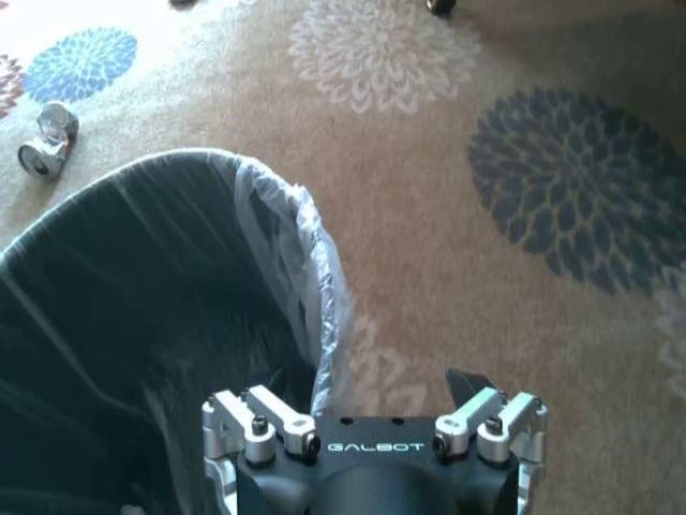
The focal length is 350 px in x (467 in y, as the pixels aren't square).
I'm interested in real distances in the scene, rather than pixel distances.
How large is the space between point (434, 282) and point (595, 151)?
357mm

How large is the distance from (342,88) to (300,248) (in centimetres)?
55.6

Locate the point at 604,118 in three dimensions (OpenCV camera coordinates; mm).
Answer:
(464, -198, 626)

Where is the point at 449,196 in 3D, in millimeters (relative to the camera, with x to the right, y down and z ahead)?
(164, -81, 554)

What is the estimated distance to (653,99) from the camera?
25.45 inches

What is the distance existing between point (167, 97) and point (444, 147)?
56.1 centimetres

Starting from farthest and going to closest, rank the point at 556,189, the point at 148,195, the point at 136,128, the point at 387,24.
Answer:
the point at 387,24, the point at 136,128, the point at 556,189, the point at 148,195

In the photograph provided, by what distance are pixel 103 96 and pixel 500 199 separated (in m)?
0.80

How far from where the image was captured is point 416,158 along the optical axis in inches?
23.58

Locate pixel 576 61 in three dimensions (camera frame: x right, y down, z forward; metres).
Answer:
(0.472, -0.314, 0.714)

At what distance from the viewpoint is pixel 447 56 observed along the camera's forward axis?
0.74m

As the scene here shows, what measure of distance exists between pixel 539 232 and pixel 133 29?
96.4 centimetres

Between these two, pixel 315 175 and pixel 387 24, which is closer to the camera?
pixel 315 175

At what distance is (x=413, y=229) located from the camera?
0.53m

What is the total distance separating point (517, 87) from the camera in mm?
681

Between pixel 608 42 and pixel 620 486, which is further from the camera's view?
pixel 608 42

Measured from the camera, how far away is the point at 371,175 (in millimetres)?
583

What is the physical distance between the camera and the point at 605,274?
18.60 inches

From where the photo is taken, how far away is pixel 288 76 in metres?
0.73

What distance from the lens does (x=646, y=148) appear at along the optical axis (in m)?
0.58

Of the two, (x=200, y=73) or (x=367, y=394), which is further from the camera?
(x=200, y=73)

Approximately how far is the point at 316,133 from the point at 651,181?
550mm

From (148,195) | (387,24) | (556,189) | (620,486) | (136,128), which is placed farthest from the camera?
(387,24)
